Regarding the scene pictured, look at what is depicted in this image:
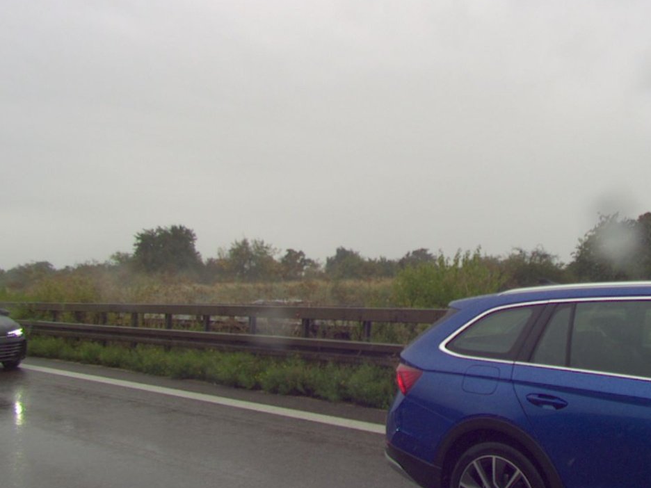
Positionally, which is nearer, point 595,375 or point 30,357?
point 595,375

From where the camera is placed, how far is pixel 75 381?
11847 millimetres

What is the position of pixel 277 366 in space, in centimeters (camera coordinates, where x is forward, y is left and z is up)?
(1036, 68, -176)

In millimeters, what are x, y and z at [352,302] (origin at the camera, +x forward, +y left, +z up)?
(11336, -464, -932)

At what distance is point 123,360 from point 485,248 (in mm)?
7239

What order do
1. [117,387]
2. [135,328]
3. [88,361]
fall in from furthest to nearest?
[135,328] → [88,361] → [117,387]

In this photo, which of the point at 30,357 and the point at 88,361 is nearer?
the point at 88,361

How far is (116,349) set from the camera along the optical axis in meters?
14.5

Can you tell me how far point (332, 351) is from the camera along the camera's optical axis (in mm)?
9634

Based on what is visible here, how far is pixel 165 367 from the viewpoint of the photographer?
12246 mm

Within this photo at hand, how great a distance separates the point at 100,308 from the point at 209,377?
5.02 meters

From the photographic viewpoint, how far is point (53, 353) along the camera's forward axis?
15.8 metres

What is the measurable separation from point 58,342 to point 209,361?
621 centimetres

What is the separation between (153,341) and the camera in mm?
13095

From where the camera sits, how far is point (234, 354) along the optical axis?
450 inches

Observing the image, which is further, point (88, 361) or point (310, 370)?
point (88, 361)

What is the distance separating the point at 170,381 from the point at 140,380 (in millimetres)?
553

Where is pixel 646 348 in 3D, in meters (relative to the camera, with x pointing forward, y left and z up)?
(3.17, -1.54, -0.49)

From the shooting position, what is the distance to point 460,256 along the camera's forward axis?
1092 centimetres

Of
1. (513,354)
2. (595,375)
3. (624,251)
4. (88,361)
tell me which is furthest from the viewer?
(624,251)

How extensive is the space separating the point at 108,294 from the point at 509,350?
46.0 ft

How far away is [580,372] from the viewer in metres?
4.47

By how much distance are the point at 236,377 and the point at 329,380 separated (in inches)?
72.2
